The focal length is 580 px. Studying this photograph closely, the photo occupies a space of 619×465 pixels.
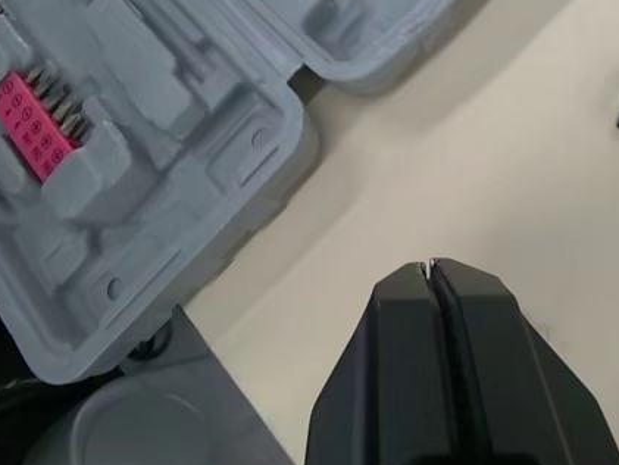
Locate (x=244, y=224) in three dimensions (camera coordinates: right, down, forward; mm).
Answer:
(-19, -3, 177)

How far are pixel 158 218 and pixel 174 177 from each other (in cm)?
1.4

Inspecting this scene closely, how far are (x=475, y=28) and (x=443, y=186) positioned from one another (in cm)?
4.9

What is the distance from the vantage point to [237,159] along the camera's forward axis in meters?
0.188

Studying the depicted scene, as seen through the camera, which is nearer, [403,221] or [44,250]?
[403,221]

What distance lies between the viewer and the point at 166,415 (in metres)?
0.295

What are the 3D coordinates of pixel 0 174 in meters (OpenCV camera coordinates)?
(-0.110, -0.021, 0.219)

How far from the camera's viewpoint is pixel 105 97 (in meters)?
0.212

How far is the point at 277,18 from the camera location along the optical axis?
181 millimetres

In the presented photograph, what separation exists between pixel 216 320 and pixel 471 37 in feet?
0.386

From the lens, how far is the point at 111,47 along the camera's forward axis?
0.670ft

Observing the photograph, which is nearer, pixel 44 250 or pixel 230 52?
pixel 230 52

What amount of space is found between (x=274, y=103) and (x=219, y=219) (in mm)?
37

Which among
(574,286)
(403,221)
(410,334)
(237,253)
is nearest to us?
(410,334)

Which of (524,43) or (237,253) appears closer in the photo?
(524,43)

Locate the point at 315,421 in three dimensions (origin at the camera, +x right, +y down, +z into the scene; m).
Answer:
(0.001, 0.022, 0.067)

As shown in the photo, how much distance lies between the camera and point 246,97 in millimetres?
187

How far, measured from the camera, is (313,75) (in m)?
0.190

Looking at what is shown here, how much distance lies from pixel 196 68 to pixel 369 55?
6.3 cm

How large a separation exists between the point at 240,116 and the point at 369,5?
53 mm

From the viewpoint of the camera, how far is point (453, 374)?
6.8 centimetres

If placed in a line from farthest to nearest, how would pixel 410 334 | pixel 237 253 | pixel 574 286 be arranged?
pixel 237 253
pixel 574 286
pixel 410 334

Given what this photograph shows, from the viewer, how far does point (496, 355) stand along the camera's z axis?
0.065 metres
